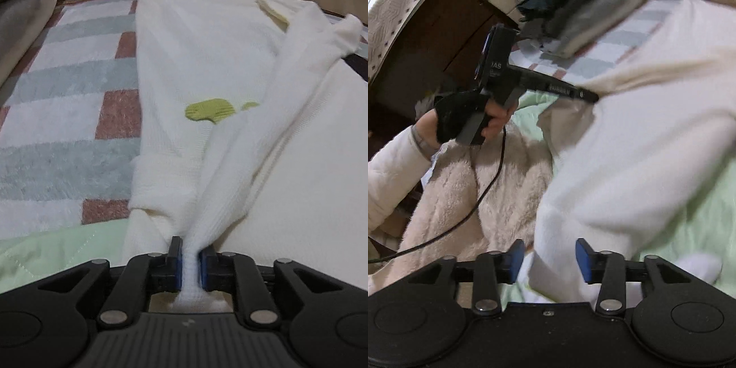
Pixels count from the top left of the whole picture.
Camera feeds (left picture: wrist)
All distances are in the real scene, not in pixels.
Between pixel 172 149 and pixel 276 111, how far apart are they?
0.099 meters

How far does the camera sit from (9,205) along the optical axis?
21.0 cm

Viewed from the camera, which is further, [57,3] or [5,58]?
[57,3]

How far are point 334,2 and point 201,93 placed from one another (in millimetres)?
466

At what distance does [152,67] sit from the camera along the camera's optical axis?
280 mm

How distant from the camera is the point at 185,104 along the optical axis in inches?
9.82

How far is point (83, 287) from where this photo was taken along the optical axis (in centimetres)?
7.6

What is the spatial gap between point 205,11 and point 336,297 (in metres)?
0.424

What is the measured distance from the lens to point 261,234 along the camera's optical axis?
6.67 inches

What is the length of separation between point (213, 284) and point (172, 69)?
0.249 meters

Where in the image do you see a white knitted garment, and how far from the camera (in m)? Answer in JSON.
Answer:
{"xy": [202, 57], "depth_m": 0.289}

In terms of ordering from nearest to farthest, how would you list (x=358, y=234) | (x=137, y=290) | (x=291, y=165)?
(x=137, y=290)
(x=358, y=234)
(x=291, y=165)

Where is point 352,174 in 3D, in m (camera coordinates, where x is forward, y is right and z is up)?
(0.199, 0.155, 0.009)

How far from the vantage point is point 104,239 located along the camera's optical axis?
0.569 feet

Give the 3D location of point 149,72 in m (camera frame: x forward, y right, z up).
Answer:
(0.276, -0.041, 0.129)

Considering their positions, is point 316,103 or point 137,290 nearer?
point 137,290

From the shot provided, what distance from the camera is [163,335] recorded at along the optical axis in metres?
0.055

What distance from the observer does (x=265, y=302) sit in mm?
67
